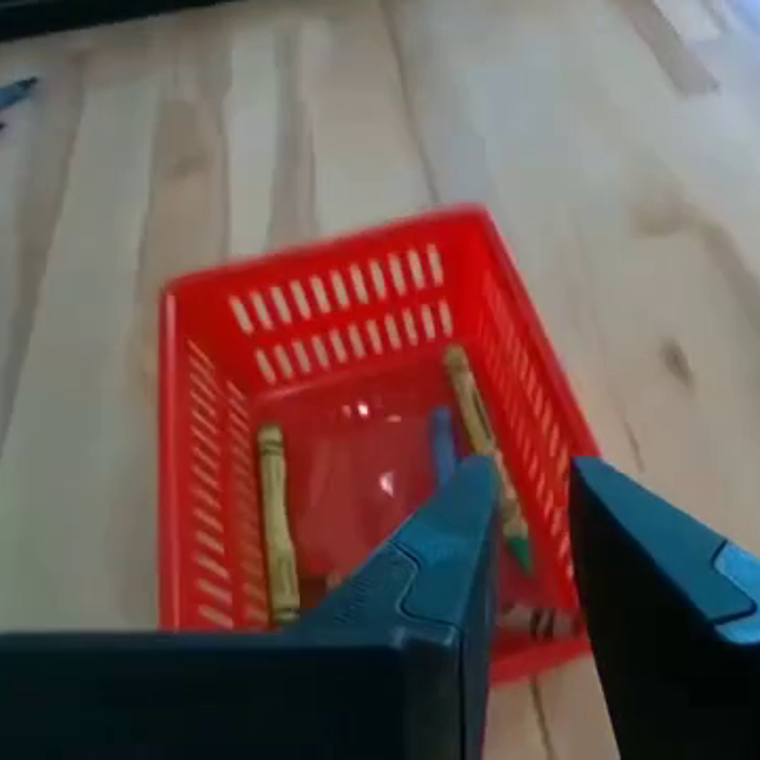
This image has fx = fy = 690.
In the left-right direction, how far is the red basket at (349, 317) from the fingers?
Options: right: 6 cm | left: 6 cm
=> left: 6 cm
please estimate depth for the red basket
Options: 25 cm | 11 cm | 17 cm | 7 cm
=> 25 cm
